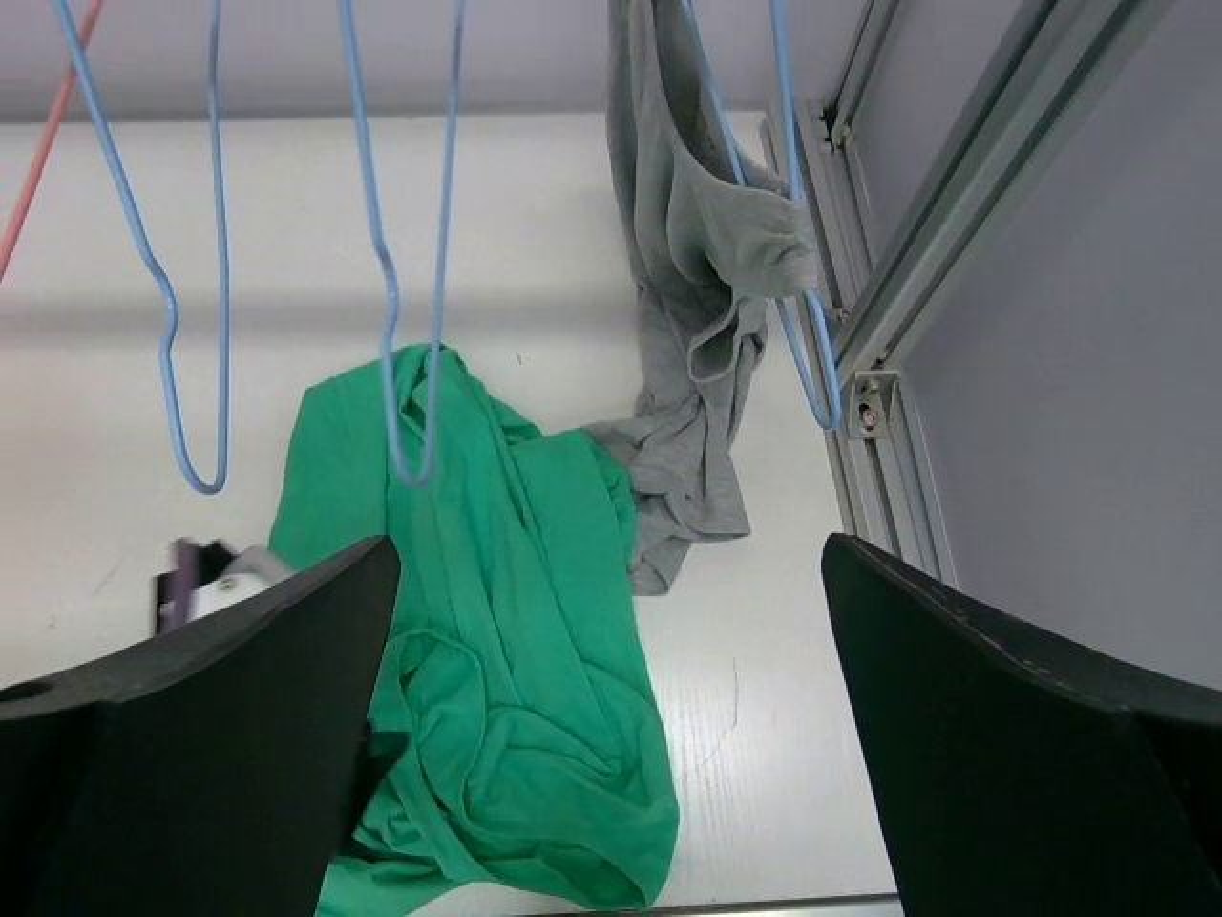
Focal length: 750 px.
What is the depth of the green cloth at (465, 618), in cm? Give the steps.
Actual size ≈ 30.9 cm
Opposite edges: (439, 424), (501, 880)
Apparent size = sqrt((501 - 439)^2 + (880 - 424)^2) = 460 px
Distance = focal length * actual size / apparent size = 750 * 30.9 / 460 = 50.4 cm
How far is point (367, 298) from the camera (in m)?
0.658
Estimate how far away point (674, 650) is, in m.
0.546
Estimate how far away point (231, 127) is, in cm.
73.4
